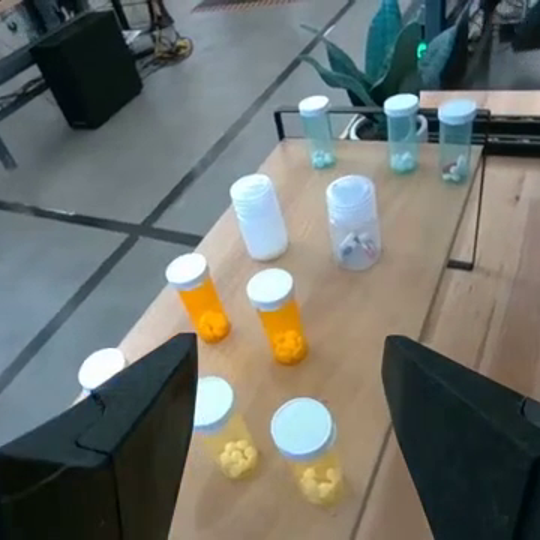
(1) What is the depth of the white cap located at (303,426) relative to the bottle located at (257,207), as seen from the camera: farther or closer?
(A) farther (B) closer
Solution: B
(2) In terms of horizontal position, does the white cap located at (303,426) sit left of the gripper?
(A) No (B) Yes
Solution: A
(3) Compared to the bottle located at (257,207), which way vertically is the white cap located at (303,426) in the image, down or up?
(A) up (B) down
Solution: B
